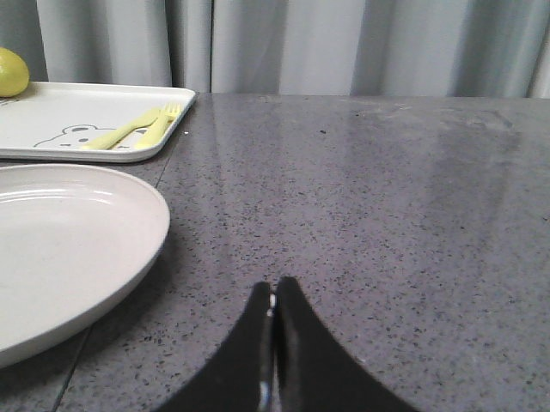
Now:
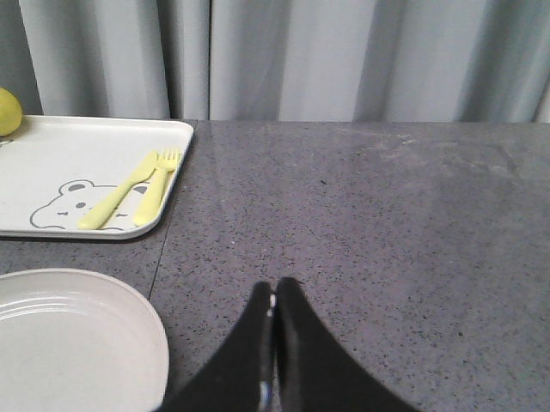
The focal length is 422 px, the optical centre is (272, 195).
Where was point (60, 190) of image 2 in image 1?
[64, 130]
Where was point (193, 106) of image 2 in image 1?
[195, 78]
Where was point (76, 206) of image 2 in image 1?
[79, 140]
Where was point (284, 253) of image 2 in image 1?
[285, 175]
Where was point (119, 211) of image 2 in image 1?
[120, 144]
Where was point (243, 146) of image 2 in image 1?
[244, 108]
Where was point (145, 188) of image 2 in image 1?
[146, 130]
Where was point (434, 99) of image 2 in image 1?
[429, 75]
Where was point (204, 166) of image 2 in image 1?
[205, 120]
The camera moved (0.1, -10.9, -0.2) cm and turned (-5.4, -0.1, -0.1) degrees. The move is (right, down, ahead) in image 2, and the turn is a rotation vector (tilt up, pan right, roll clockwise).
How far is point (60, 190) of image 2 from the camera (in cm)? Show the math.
Same point in image 1: (64, 130)
Lens distortion: small
With the camera's turn undone = (64, 130) rotated by (5.4, 0.1, 0.1) degrees = (61, 88)
Disparity in y = 88 - 190 = -102 px
Pixels from centre = 88 - 195 = -107 px
Depth = (focal length * move down - pixels from centre * move ahead) / disparity = (422 * (-10.9) - (-107) * (-0.2)) / (-102) = (-4599.8 - 21.4) / (-102) = -4621.2 / (-102) = 45.3 cm
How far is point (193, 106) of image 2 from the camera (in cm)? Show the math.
Same point in image 1: (195, 78)
Lens distortion: small
With the camera's turn undone = (195, 78) rotated by (5.4, 0.1, 0.1) degrees = (194, 34)
Disparity in y = 34 - 106 = -72 px
Pixels from centre = 34 - 195 = -161 px
Depth = (focal length * move down - pixels from centre * move ahead) / disparity = (422 * (-10.9) - (-161) * (-0.2)) / (-72) = (-4599.8 - 32.2) / (-72) = -4632 / (-72) = 64.3 cm
